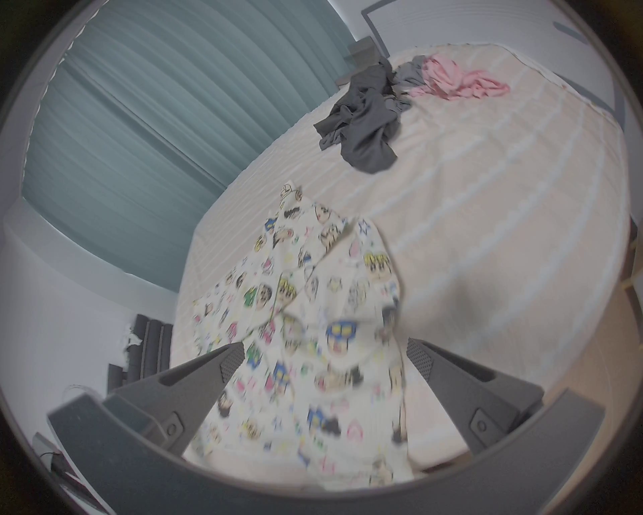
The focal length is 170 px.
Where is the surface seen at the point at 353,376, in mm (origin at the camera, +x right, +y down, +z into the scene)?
(37, 136, 173)

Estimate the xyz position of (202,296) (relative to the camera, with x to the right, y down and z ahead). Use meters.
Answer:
(-0.398, 0.132, 0.503)

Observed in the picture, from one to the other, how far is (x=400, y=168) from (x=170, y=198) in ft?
6.01

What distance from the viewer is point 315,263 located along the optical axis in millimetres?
284

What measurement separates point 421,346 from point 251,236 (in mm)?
514

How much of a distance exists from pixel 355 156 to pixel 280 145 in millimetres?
724

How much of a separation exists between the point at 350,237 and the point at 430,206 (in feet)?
0.43

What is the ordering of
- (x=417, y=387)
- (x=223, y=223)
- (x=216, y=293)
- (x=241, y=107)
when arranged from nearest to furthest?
(x=417, y=387)
(x=216, y=293)
(x=223, y=223)
(x=241, y=107)

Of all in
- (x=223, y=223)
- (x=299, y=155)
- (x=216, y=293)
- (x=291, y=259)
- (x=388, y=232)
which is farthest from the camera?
(x=223, y=223)

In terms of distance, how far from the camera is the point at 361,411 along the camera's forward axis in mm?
145

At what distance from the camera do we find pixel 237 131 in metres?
1.09

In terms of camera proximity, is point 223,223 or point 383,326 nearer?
point 383,326

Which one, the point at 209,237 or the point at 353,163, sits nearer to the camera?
the point at 353,163

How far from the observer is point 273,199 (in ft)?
1.74

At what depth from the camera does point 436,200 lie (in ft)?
0.73

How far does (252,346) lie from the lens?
29.3cm

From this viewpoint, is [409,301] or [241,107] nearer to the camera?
[409,301]

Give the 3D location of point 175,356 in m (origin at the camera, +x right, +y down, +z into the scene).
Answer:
(-0.589, 0.399, 0.510)

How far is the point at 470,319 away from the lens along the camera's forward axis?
0.468ft

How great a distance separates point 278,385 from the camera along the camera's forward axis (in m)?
0.23

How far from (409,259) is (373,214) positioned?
0.340ft

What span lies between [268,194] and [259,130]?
3.348 feet

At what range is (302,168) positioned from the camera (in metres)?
0.53
